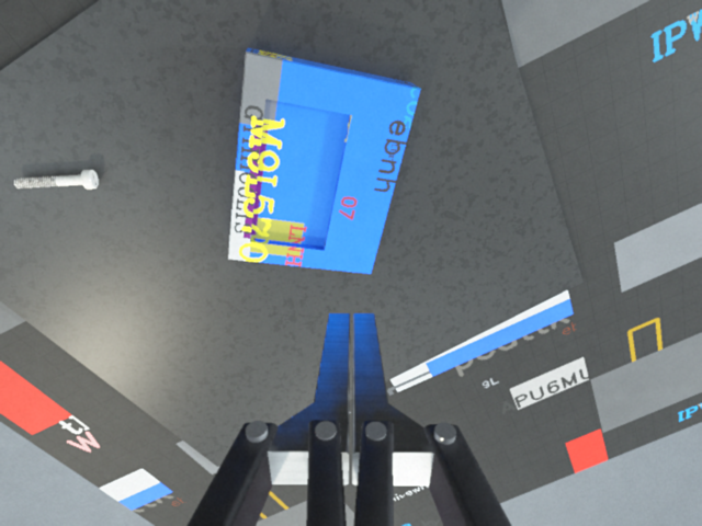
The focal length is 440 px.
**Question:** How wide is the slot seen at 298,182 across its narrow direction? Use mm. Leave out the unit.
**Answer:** 33

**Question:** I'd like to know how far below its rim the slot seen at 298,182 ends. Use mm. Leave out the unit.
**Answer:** 4

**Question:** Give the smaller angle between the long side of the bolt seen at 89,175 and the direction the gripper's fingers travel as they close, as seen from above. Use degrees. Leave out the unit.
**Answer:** 1

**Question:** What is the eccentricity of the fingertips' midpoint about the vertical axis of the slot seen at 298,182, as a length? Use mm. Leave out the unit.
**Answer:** 29

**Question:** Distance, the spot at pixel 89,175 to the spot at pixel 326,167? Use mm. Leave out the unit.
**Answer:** 94

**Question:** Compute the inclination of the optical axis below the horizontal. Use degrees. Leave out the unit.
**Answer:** 58

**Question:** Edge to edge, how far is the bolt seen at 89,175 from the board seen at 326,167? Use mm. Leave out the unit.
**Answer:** 55

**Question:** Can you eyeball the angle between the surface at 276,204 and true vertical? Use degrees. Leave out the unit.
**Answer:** 90

